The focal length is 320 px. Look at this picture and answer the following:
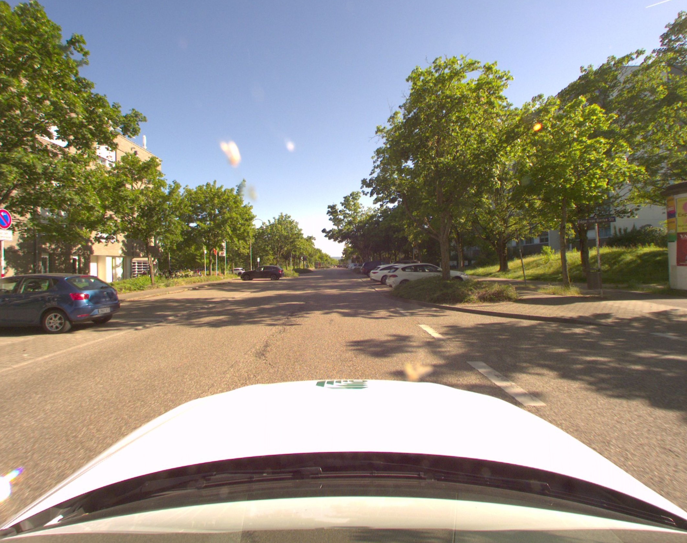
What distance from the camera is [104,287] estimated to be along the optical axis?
27.3ft

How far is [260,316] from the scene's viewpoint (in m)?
9.53

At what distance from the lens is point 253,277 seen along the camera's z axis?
105 feet

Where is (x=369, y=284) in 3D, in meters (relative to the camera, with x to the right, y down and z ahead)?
(1.90, 0.95, 23.37)

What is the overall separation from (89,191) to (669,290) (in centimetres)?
2172

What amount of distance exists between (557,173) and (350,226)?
1626 inches

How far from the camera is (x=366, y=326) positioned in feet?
25.2

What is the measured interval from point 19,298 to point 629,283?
21403 millimetres

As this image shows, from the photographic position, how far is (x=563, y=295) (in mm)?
12282

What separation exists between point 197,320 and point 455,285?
9.48 meters

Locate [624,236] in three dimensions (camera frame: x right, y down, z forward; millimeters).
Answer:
(32412, -4070, 36928)

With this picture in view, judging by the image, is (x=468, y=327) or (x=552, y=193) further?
(x=552, y=193)

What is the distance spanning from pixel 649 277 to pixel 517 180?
404 inches

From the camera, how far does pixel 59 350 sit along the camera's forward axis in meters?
6.09

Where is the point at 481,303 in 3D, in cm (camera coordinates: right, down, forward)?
(474, 108, 1103)

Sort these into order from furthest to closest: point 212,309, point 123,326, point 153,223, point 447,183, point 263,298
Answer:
point 153,223, point 263,298, point 212,309, point 447,183, point 123,326

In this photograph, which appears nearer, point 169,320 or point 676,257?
point 169,320

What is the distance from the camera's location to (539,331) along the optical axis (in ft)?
23.5

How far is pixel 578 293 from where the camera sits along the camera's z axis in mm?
12363

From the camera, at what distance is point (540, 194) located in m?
13.7

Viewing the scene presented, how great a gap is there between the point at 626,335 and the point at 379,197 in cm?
1059

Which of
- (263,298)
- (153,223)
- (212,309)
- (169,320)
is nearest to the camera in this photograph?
(169,320)
